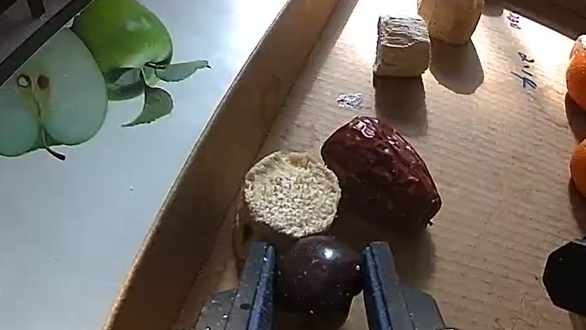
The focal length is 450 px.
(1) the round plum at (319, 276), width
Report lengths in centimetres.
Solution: 2.2 centimetres
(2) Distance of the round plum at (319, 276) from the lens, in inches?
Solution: 4.2 inches
